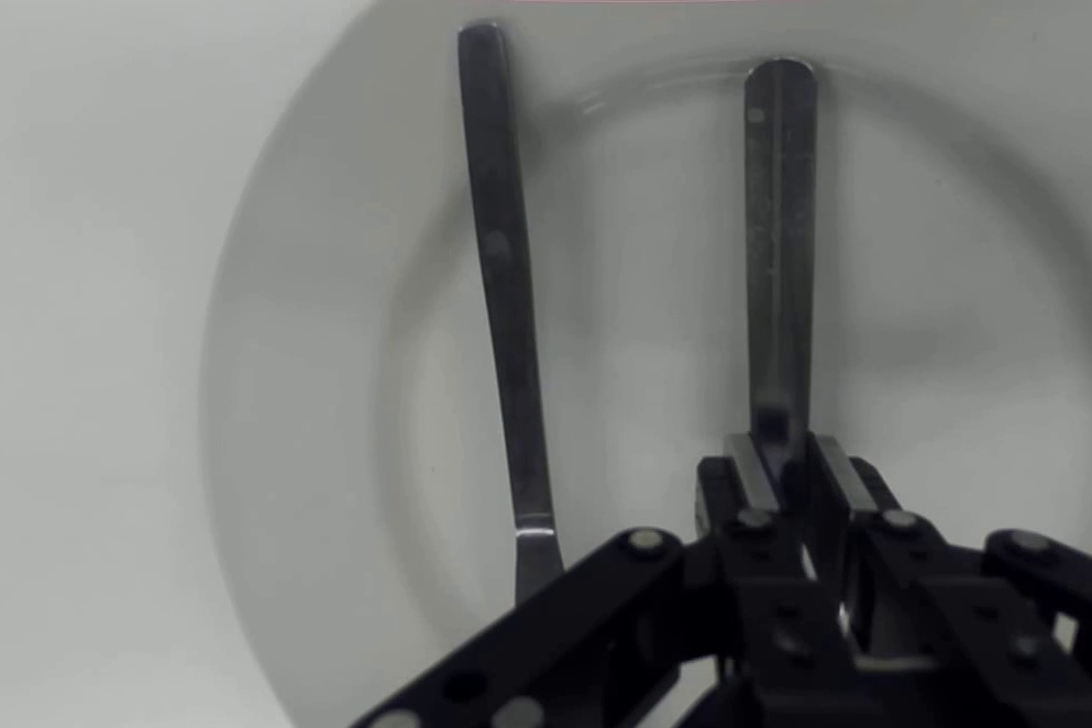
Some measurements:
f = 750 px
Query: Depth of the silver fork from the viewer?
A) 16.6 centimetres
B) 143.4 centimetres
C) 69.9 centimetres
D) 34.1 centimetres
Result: A
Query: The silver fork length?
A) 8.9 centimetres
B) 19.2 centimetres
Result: A
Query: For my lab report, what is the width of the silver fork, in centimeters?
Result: 1.5 centimetres
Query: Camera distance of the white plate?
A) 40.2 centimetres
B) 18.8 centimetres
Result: B
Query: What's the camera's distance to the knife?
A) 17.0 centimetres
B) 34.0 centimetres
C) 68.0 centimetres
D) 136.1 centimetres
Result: A
